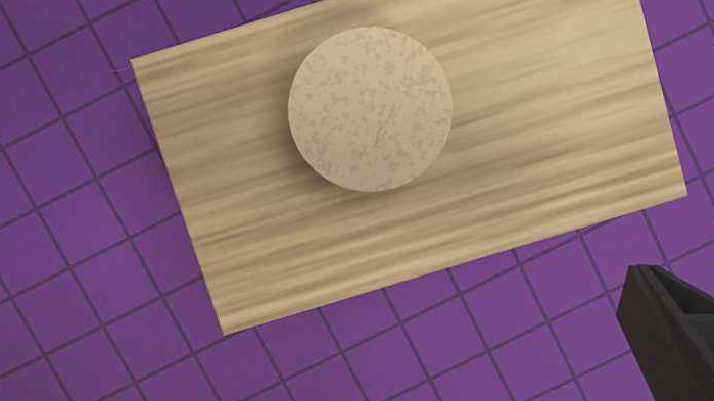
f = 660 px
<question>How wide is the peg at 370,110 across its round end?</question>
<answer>Approx. 0.033 metres.</answer>
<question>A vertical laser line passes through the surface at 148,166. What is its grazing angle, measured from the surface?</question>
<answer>Approx. 90°.</answer>
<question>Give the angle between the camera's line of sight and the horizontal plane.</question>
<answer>Approx. 80°.</answer>
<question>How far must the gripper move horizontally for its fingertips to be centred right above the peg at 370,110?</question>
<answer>Approx. 0.031 metres.</answer>
